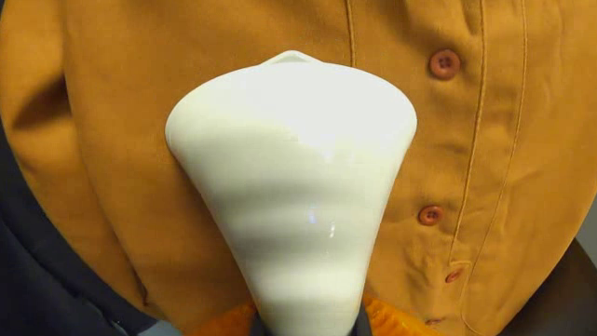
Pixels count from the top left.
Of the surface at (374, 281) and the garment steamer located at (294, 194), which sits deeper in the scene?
surface at (374, 281)
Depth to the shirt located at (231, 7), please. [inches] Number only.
4.0
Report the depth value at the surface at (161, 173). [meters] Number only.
0.130
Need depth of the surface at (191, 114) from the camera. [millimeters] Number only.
112
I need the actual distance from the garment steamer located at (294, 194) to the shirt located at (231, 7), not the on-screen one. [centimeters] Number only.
8.5
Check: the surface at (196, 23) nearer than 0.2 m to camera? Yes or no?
Yes
